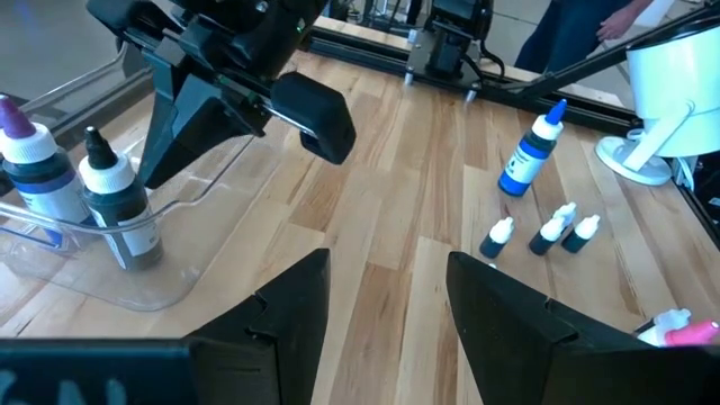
Input: What's the lateral misalignment of the small bottle at pixel (501,231) relative to the jaws, in millimetres?
Output: 120 mm right
